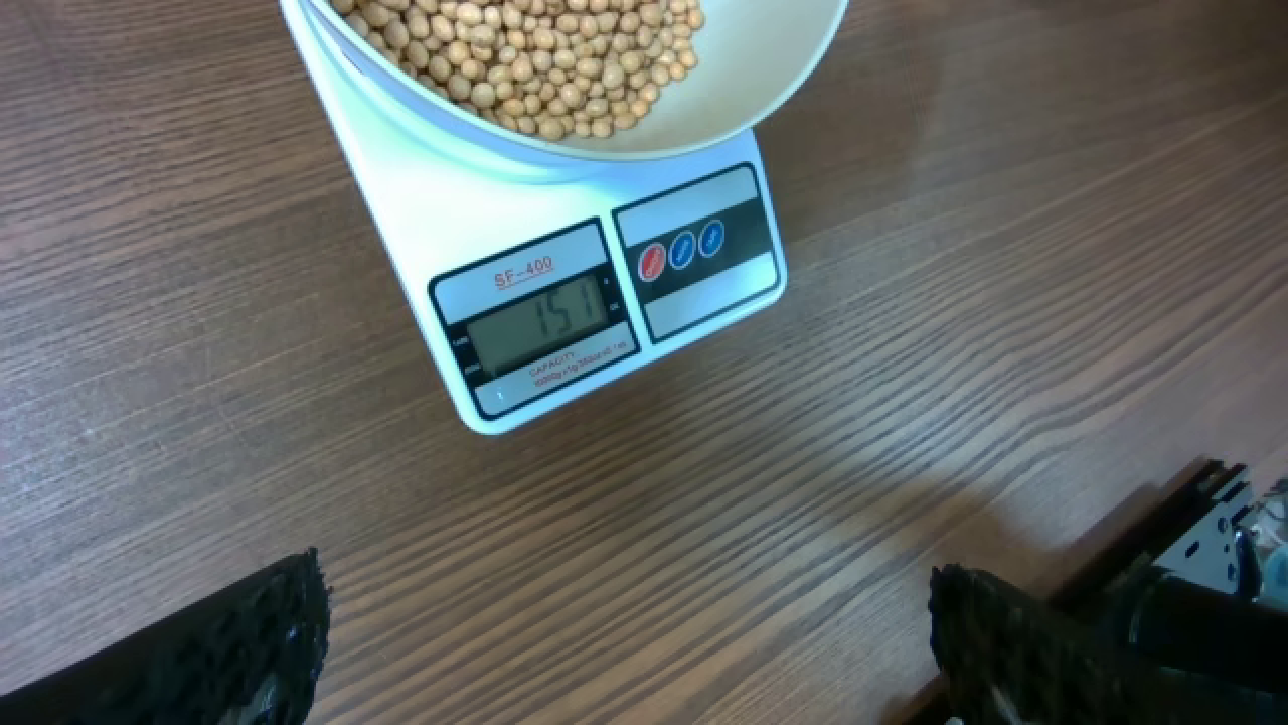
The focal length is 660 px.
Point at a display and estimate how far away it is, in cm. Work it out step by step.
Pixel: (544, 323)
Edges: (477, 351), (600, 299)
Span in the image = √((600 − 477)² + (351 − 299)²) = 134 px
Actual span ≈ 5.0 cm
Distance = focal length × actual span ÷ span in the image = 660 × 5.0 ÷ 134 = 24.6 cm
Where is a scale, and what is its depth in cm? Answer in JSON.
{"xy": [570, 274], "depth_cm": 24.3}
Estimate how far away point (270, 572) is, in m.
0.08
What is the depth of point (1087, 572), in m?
0.42
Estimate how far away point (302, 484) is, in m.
0.23
